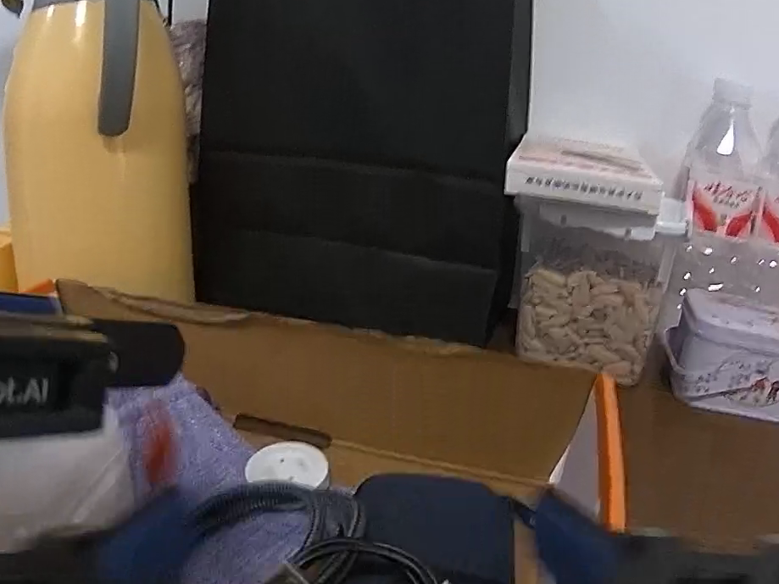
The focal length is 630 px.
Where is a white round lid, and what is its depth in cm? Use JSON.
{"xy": [291, 461], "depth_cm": 30.5}
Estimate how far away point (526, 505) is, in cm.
29.9
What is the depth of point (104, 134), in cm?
36.1
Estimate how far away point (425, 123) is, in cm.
42.3
